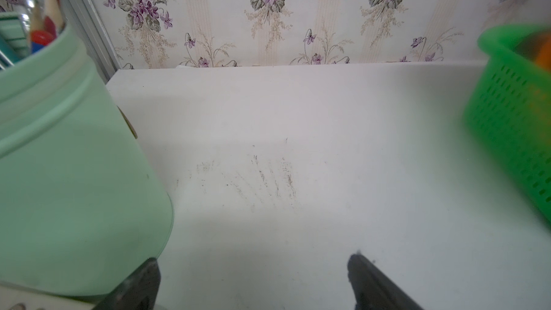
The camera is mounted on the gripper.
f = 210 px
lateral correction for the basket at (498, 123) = right
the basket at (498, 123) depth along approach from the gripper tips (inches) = 5.9
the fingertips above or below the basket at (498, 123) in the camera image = below
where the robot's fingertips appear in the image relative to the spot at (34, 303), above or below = above
